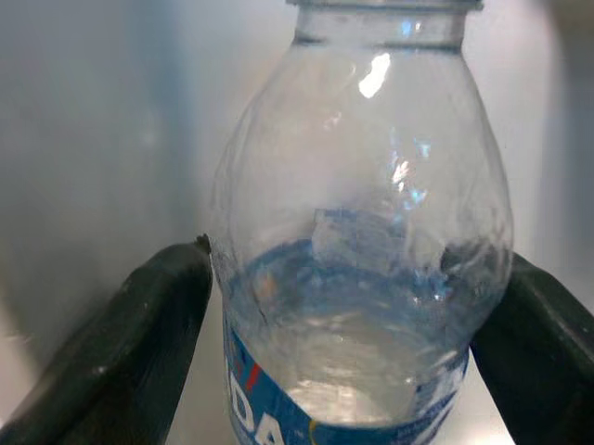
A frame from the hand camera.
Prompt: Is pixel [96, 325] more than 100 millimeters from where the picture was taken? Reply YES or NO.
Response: NO

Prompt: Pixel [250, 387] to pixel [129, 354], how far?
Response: about 28 millimeters

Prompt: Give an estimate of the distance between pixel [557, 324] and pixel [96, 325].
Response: about 84 millimeters

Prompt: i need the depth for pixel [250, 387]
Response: about 83 millimeters

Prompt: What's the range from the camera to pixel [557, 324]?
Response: about 63 millimeters

